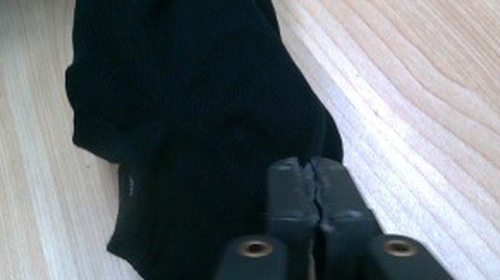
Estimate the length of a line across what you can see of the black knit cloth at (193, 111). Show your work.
True span ≈ 8.4 cm
Edge pixels: (81, 147), (303, 77)
Span in pixels = √((303 − 81)² + (147 − 77)²) = 233 px
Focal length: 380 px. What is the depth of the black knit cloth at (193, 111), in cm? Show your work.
Distance = focal length × true span / span in pixels = 380 × 8.4 / 233 = 13.7 cm
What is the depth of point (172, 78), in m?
0.140
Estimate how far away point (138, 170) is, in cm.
11.9
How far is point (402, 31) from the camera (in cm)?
16.1
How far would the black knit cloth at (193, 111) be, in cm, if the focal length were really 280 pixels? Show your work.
Distance = focal length × true span / span in pixels = 280 × 8.4 / 233 = 10.1 cm
